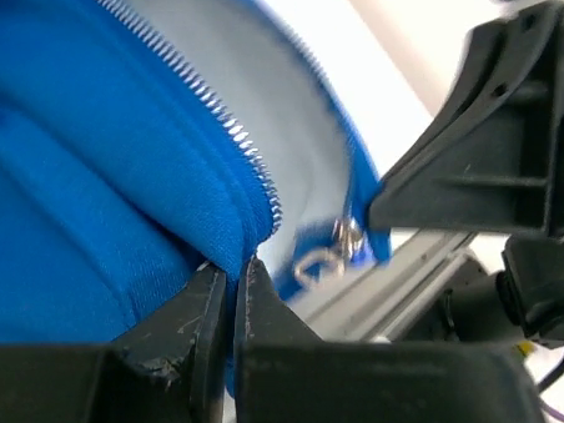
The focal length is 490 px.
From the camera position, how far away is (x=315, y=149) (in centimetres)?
21.8

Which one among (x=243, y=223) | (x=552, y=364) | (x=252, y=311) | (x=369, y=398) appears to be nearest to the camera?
(x=369, y=398)

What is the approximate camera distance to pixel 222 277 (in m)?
0.123

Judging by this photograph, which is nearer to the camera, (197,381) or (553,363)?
(197,381)

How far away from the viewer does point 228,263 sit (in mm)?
125

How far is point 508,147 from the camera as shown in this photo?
22.4 centimetres

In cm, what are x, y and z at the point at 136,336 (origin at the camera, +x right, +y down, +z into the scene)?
(-2.5, 2.2, 8.4)

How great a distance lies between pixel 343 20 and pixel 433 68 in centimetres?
14.9

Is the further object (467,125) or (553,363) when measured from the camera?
(553,363)

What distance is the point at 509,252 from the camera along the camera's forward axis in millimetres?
410

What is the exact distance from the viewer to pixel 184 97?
13.6cm

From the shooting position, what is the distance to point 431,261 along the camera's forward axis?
547 mm

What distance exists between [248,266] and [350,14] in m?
0.708

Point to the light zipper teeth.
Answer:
(235, 130)

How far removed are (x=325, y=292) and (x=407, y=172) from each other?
0.213 metres

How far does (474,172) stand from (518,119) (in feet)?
0.099

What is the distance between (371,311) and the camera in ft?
1.460

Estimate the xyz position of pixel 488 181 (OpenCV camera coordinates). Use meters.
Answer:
(0.091, -0.013, 0.222)
